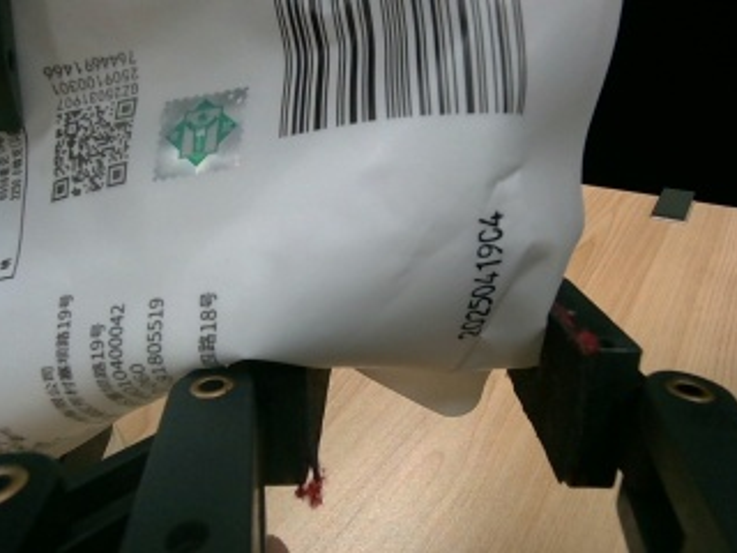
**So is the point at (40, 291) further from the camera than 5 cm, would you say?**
yes

